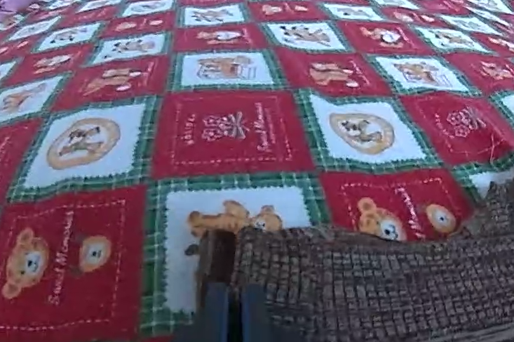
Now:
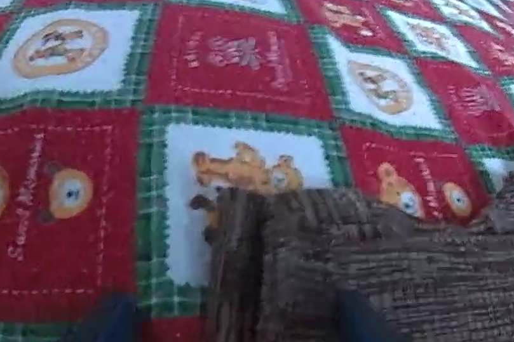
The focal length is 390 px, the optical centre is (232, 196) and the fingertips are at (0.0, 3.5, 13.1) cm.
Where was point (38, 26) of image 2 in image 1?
[64, 127]
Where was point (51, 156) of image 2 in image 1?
[79, 227]
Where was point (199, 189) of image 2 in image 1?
[193, 240]
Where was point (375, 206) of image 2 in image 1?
[344, 234]
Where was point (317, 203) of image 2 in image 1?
[279, 238]
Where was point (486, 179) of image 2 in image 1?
[474, 194]
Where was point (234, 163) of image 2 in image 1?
[222, 217]
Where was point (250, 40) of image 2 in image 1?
[238, 114]
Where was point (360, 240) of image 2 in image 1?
[325, 252]
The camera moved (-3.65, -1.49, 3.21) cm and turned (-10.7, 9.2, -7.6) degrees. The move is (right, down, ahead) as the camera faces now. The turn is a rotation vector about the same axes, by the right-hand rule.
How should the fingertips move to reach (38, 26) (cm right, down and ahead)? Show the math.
In image 1: (64, 127)
Lens distortion: too large to triangulate
Depth by eye ≈ 19.7 cm
Right of the camera ≈ -11.6 cm
Down from the camera ≈ -10.2 cm
Offset = (right, down, depth) - fingertips = (-11.6, -10.2, 19.7) - (0.0, 3.5, 13.1) = (-11.6, -13.7, 6.6) cm
Between the fingers? no
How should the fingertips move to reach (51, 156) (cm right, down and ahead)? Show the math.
In image 1: (79, 227)
Lens distortion: large, but it mostly cancels out here
With the camera's turn undone = (79, 227) rotated by (10.7, -9.2, 7.6) degrees = (2, 127)
Disparity in x = 2 - 51 = -49 px
Pixels from centre = 2 - 232 = -230 px
Depth = (focal length * move right - pixels from centre * move ahead) / disparity = (390 * (-3.65) - (-230) * 3.21) / (-49) = (-1423.5 - (-738.3)) / (-49) = -685.2 / (-49) = 14.0 cm
Right of the camera ≈ -7.1 cm
Down from the camera ≈ -1.6 cm
Offset = (right, down, depth) - fingertips = (-7.1, -1.6, 14.0) - (0.0, 3.5, 13.1) = (-7.1, -5.1, 0.9) cm
Between the fingers? no
